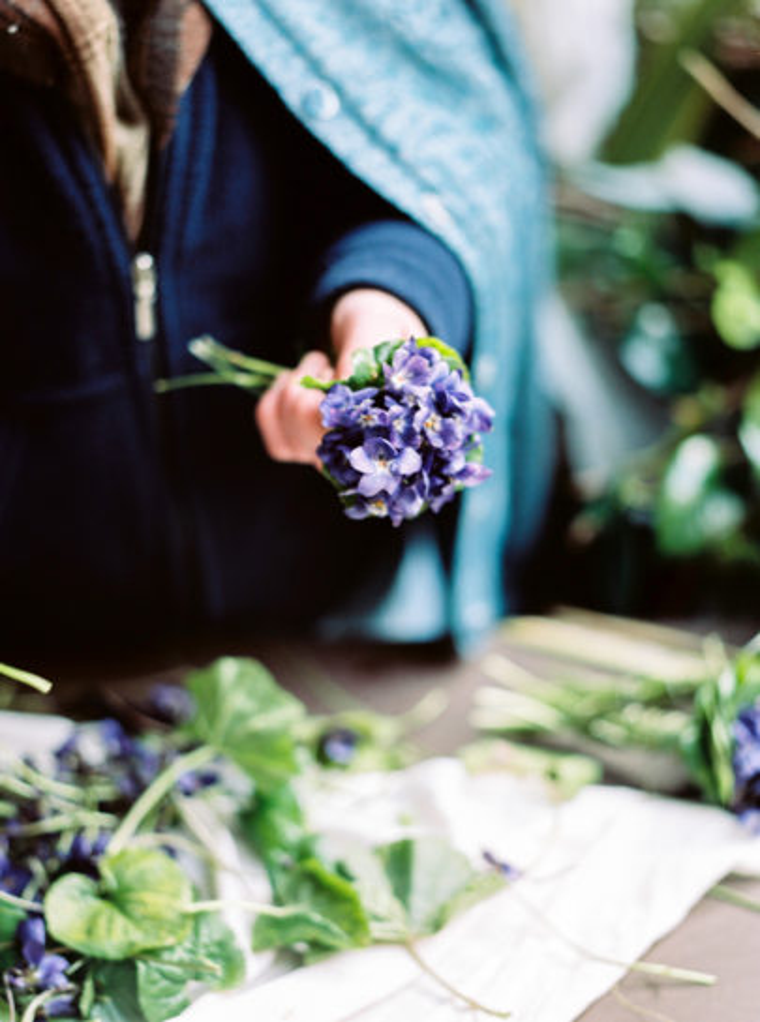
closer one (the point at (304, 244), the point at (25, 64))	the point at (25, 64)
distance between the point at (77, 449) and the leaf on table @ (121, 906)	211 mm
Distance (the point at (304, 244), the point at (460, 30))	113 mm
